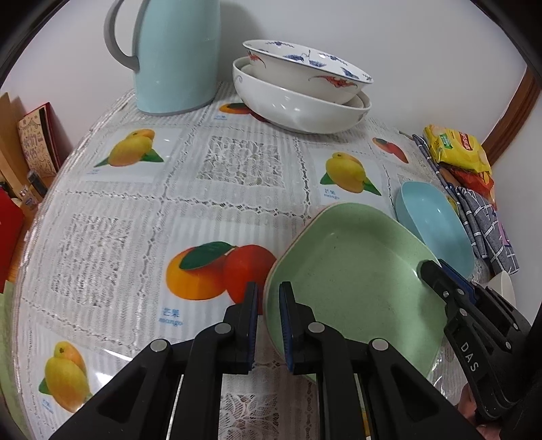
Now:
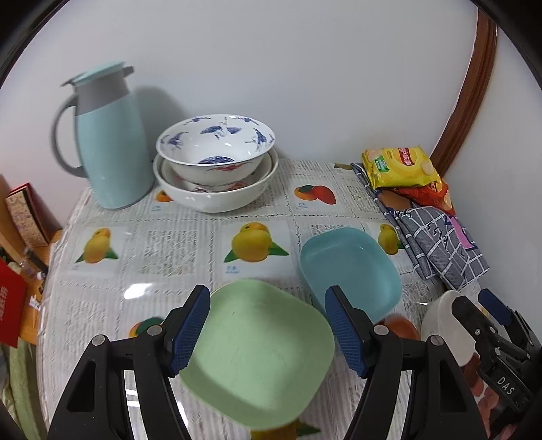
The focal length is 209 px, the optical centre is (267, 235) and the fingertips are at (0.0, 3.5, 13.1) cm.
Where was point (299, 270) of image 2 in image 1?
[394, 212]
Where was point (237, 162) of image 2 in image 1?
[348, 80]
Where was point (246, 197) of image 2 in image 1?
[342, 122]
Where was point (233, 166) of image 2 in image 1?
[343, 82]
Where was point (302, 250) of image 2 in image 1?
[396, 193]
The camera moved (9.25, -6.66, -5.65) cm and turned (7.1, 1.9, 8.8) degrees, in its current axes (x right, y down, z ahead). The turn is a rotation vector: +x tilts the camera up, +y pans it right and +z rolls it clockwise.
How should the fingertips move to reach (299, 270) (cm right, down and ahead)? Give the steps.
In image 1: (394, 212)
Lens distortion: too large to triangulate
Depth by eye ≈ 27.2 cm
Right of the camera = (x - centre x) × depth / focal length = (299 - 267) × 27.2 / 209 = 4.2 cm
Down from the camera = (y - centre y) × depth / focal length = (270 - 235) × 27.2 / 209 = 4.6 cm
Offset = (right, down, depth) - fingertips = (4.2, 4.6, 27.2) - (0.0, 3.5, 13.1) = (4.2, 1.1, 14.1) cm
Between the fingers? no
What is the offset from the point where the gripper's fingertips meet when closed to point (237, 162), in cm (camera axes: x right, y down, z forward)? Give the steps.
In image 1: (348, 80)
Lens distortion: too large to triangulate
Depth by eye ≈ 23.9 cm
Right of the camera ≈ -3.5 cm
Down from the camera ≈ -8.7 cm
Offset = (right, down, depth) - fingertips = (-3.5, -8.7, 23.9) - (0.0, 3.5, 13.1) = (-3.5, -12.2, 10.8) cm
Between the fingers? no
